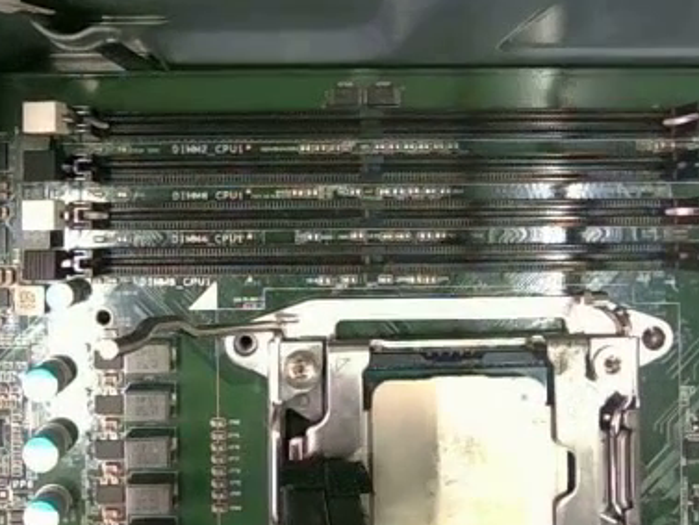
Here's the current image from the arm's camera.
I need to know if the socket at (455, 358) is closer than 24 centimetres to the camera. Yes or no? Yes
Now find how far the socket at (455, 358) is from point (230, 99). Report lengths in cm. It's about 8 centimetres.
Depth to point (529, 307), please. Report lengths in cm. I'd say 17 centimetres.
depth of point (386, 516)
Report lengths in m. Around 0.17 metres.
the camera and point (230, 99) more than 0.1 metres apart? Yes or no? Yes
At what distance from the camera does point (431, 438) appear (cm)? Roughly 17 centimetres.
